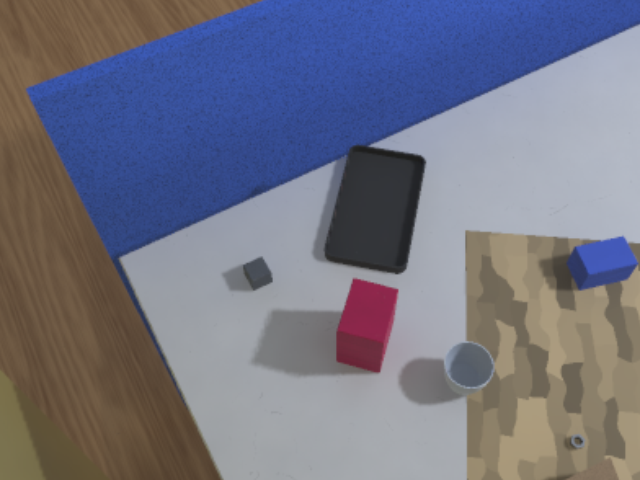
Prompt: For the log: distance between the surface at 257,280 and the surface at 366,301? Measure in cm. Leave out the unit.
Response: 14.2

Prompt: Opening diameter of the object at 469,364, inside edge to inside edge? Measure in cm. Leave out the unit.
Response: 4.7

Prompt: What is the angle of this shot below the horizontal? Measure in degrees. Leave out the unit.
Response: 59

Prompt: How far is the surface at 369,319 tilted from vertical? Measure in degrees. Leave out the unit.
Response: 90

